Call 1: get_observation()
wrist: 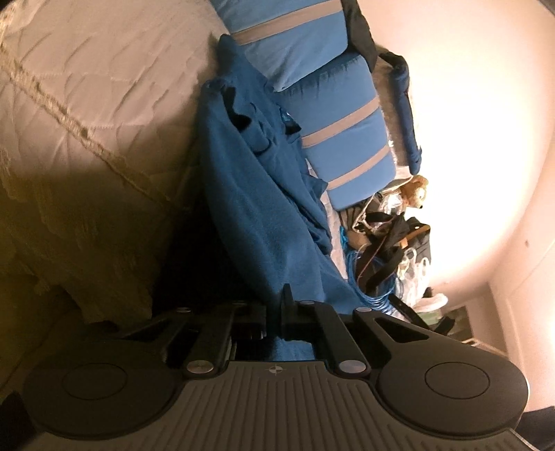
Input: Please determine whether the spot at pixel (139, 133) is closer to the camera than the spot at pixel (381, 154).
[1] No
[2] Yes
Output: 2
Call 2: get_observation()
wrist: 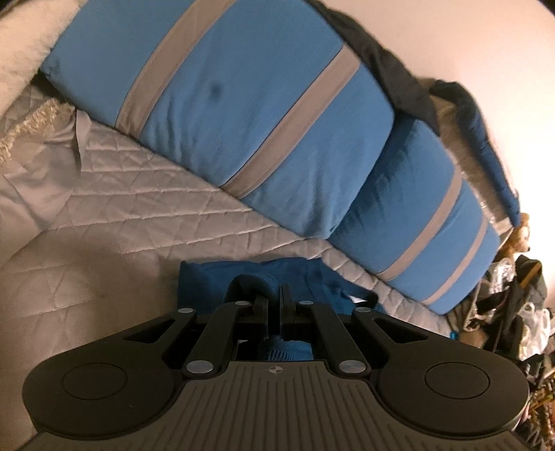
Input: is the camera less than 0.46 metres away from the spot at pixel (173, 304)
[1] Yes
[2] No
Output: 1
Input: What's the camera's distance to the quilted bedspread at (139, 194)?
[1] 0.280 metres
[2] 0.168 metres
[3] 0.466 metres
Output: 1
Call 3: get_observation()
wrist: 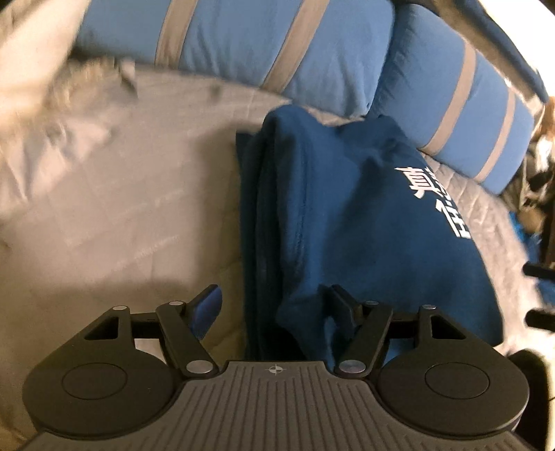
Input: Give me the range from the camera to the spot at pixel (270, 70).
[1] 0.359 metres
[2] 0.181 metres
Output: 1
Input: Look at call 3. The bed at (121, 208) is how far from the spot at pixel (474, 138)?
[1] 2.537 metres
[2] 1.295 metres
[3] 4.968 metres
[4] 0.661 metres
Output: 4
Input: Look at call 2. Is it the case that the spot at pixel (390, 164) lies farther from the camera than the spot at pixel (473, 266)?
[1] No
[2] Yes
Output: 1
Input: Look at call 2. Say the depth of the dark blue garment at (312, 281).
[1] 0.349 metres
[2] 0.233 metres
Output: 1
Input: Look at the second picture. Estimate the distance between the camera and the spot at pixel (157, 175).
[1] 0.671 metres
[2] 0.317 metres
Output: 2
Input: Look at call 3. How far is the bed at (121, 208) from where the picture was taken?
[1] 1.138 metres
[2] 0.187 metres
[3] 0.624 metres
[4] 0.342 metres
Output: 2
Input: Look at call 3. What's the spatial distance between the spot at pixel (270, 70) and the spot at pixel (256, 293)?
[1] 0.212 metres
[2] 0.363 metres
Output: 2
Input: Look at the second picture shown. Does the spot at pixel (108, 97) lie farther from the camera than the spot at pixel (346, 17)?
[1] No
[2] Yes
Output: 1
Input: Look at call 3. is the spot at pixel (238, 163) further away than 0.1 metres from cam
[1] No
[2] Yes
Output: 2
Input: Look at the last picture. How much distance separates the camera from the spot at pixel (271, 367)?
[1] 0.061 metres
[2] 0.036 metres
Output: 1
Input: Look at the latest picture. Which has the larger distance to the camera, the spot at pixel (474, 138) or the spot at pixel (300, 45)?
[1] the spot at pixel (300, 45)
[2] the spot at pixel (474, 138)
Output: 2
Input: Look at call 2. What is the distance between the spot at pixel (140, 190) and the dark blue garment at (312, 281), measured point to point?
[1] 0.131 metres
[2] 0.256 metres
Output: 2
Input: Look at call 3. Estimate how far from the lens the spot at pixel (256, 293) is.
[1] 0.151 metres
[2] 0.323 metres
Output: 1
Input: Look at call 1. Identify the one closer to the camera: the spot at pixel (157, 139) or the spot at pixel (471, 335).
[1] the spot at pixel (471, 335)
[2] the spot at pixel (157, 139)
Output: 2
